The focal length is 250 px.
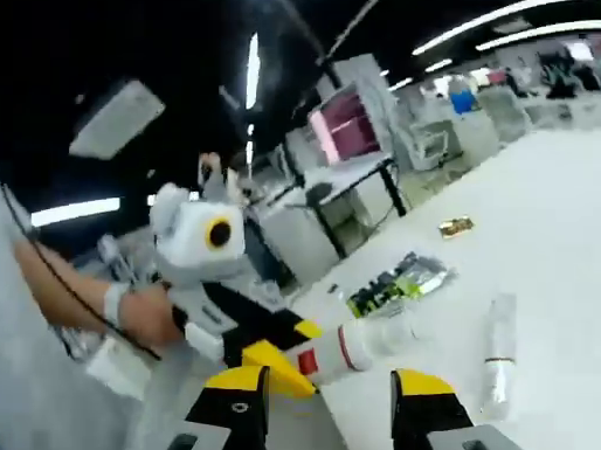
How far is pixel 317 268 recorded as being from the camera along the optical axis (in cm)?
193.3

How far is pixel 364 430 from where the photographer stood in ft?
0.55

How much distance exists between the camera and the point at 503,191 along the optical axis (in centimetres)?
39.5

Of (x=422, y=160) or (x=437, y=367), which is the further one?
(x=422, y=160)

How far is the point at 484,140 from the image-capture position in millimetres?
1924

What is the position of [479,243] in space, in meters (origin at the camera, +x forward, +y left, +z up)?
(0.310, -0.276, -0.021)

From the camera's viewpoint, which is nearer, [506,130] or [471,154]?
[506,130]

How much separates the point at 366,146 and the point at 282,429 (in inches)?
27.64

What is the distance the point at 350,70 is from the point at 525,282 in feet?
15.74

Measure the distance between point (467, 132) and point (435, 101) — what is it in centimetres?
77.0

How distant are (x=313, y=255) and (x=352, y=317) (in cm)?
156.9

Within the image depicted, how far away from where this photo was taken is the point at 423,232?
44.1 cm

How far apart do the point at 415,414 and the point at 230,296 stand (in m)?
0.18

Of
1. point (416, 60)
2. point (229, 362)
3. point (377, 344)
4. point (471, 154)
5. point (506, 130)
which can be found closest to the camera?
point (377, 344)

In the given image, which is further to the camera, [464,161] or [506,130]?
[464,161]

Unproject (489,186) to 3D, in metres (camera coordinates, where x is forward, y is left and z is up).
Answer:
(0.449, -0.430, 0.106)

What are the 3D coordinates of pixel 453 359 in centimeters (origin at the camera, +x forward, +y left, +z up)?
(18.2, -14.8, -12.9)

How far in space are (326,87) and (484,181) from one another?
465.8cm

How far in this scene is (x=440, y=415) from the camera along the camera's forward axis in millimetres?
53

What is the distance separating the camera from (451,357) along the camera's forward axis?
0.610 feet

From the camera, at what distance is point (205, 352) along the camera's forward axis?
14.1cm

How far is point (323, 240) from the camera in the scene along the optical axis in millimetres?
1884

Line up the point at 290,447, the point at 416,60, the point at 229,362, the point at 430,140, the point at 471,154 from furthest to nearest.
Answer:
1. the point at 416,60
2. the point at 430,140
3. the point at 471,154
4. the point at 290,447
5. the point at 229,362
